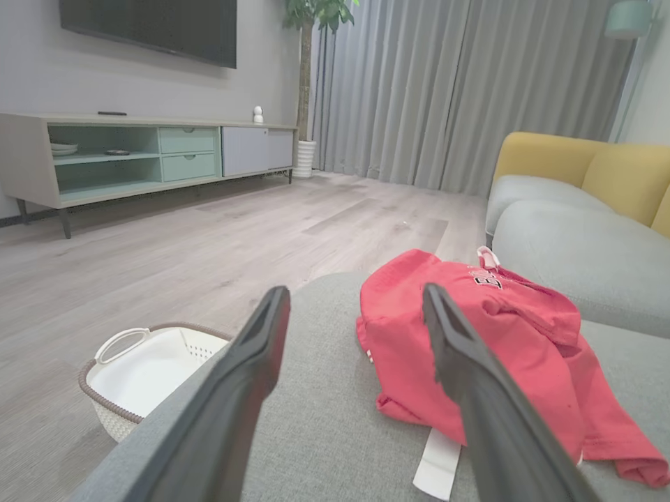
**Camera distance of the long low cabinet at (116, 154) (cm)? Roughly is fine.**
173 cm

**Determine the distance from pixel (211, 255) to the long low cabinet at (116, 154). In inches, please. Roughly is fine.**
30 in

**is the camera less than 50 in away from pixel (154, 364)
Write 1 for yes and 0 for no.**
1

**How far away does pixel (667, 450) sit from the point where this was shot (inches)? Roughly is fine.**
10 in

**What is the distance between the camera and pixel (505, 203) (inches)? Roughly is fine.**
68 in

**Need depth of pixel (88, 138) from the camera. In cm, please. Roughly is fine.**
176 cm

